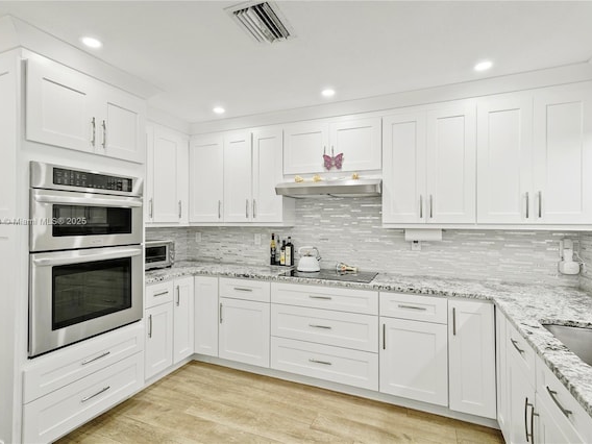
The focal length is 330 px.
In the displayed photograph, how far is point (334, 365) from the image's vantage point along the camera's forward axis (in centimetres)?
275

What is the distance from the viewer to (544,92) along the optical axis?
243 cm

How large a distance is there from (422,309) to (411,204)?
0.85m

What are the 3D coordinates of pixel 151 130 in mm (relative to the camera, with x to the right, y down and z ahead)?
(-1376, -868, 3151)

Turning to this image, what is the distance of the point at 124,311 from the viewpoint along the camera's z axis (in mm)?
2404

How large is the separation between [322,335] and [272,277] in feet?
2.10

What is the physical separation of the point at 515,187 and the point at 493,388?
1.42 meters

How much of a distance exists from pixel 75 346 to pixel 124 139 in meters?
1.44

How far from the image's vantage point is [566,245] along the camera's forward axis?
103 inches

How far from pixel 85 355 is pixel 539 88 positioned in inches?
142

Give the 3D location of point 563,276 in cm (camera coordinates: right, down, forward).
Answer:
(205, 42, 263)

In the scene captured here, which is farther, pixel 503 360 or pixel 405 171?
pixel 405 171

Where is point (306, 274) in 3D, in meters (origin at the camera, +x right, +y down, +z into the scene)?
(0.10, 0.48, 3.07)

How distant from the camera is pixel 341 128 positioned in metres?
3.02

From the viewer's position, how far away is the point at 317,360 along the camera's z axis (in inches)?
111

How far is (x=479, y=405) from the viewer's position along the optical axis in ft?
7.62

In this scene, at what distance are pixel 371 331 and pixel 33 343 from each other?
2.21 metres

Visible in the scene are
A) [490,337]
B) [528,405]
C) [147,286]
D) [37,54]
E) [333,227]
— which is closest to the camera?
[528,405]

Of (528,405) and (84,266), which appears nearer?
(528,405)

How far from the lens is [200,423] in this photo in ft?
7.65

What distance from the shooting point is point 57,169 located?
1.96 metres

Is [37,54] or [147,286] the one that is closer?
[37,54]

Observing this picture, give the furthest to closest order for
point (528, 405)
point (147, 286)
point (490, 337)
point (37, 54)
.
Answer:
1. point (147, 286)
2. point (490, 337)
3. point (37, 54)
4. point (528, 405)
